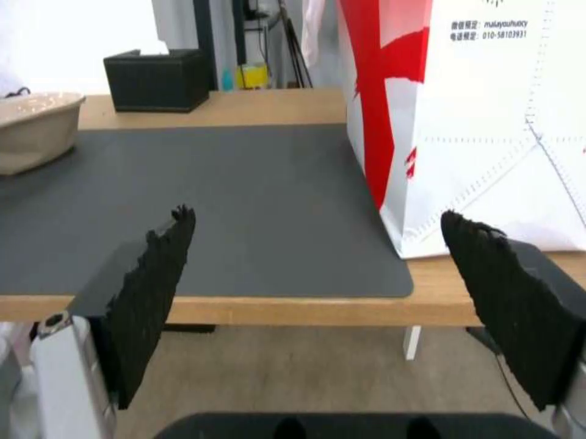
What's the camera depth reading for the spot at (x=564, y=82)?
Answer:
9.5 in
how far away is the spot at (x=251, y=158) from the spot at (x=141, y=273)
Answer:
16.8 in
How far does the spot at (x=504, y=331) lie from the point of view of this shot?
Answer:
3.7 in
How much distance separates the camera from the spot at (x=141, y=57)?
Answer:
26.8 in
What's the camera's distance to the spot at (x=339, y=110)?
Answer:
26.9 in
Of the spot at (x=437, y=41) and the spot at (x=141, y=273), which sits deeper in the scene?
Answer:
The spot at (x=437, y=41)
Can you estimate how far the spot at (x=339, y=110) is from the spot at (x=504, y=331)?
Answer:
24.8 in
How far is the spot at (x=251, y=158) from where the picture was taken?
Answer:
19.8 in
